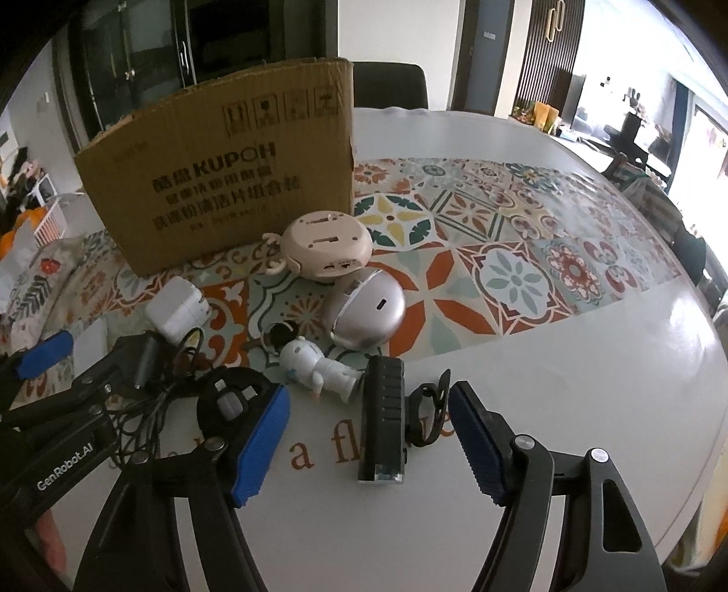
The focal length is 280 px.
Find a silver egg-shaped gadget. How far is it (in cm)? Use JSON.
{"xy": [368, 314], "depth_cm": 17.0}
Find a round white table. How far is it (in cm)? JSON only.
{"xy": [591, 387], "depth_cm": 16.9}
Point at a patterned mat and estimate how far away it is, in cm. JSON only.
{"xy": [514, 273], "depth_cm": 23.2}
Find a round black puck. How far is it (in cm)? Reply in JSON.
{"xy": [231, 401], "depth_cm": 13.7}
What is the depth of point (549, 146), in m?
0.49
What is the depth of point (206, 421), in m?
0.13
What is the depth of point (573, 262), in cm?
24.9
